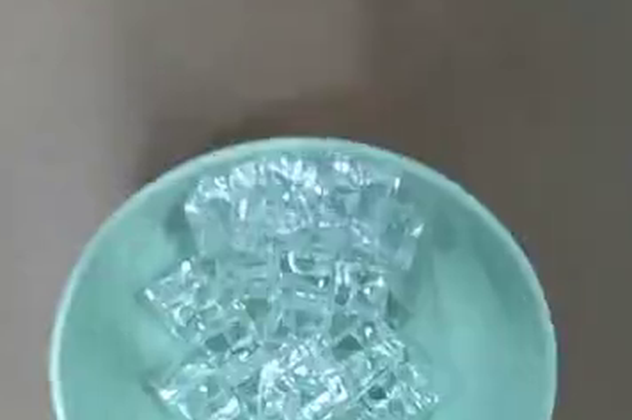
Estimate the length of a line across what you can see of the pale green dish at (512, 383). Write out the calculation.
Actual size ≈ 13.3 cm
Opposite edges: (50, 366), (556, 366)
Apparent size = 556 − 50 = 506 px
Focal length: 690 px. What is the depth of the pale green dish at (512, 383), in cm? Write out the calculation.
Depth = focal length × actual size ÷ apparent size = 690 × 13.3 ÷ 506 = 18.1 cm
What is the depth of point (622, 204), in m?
0.223
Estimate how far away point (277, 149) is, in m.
0.184
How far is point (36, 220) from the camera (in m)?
0.226
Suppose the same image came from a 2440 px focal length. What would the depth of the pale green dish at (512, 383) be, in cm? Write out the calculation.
Depth = focal length × actual size ÷ apparent size = 2440 × 13.3 ÷ 506 = 64.1 cm
